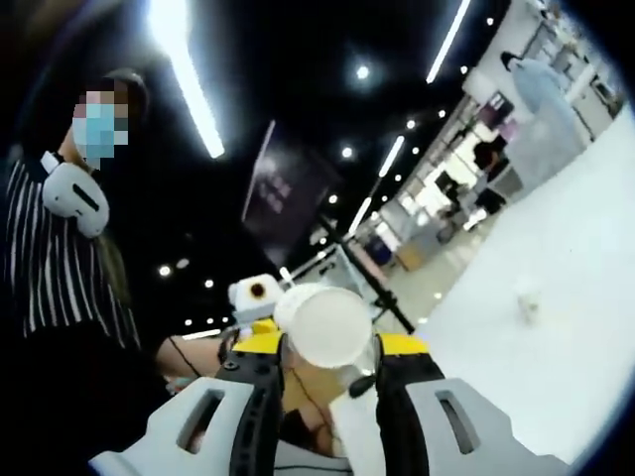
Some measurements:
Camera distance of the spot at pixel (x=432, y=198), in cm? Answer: around 476.4 cm
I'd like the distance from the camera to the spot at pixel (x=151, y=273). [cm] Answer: around 268.8 cm
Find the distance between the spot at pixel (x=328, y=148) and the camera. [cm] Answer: around 321.2 cm
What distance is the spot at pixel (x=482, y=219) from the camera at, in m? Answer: around 3.870 m
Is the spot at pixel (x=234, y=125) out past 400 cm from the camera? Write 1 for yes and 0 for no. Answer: 0
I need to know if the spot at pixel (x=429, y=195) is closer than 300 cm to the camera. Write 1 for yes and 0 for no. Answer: 0
